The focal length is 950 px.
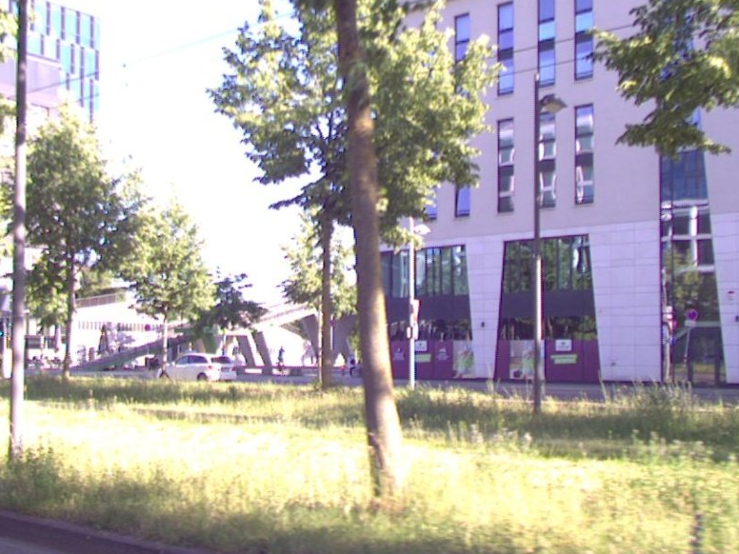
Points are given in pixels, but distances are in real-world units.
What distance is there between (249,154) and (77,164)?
22.4ft

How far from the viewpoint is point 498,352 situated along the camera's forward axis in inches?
1864

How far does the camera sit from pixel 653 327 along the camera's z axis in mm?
42684

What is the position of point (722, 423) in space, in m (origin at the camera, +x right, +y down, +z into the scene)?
(5.35, 2.17, 14.81)

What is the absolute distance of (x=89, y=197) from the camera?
26696 millimetres

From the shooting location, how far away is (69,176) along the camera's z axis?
29477 mm

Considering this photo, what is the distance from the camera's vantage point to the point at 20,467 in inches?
347

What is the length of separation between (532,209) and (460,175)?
26.9 m

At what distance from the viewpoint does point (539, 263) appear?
235 ft

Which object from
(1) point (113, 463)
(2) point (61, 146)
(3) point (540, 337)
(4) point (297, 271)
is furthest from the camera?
(3) point (540, 337)

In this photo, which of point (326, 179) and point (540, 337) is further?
point (540, 337)

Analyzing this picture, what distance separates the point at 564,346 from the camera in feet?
149

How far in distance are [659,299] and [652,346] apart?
202 centimetres

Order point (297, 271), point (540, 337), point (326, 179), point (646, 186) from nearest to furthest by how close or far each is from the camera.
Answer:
1. point (326, 179)
2. point (297, 271)
3. point (646, 186)
4. point (540, 337)

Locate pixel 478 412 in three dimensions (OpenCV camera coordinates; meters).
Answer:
(1.96, 2.39, 17.26)

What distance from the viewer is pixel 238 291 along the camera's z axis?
65473 millimetres

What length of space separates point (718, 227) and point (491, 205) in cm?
1100

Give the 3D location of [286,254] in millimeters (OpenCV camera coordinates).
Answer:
(-3279, -859, 37010)

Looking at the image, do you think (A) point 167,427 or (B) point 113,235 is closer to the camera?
(A) point 167,427

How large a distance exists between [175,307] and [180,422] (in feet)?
86.4

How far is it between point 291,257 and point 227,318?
26260 millimetres

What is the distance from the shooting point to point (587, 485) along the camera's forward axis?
9394 mm

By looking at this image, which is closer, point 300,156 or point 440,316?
point 300,156
